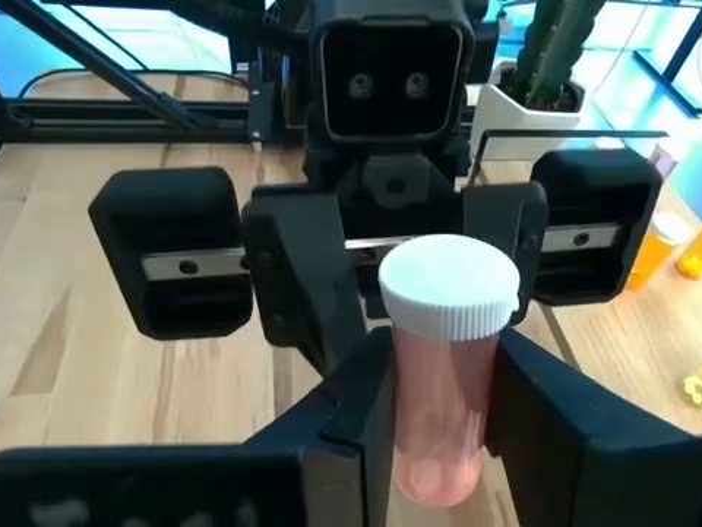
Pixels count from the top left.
Query: Guess how far the spot at (247, 230) is from the lens. (in inches) Number only.
Result: 5.7
Query: Find the distance between the spot at (268, 145) and the spot at (145, 201). (in inches) Number only.
Result: 21.8
Query: the depth at the spot at (268, 145)? (in inches) Number only.
Result: 26.4
Query: So which is further, the spot at (337, 274) or the spot at (299, 133)?
Result: spot at (299, 133)
Query: Is the spot at (145, 201) nearer than 3 inches to the camera or not?
Result: no
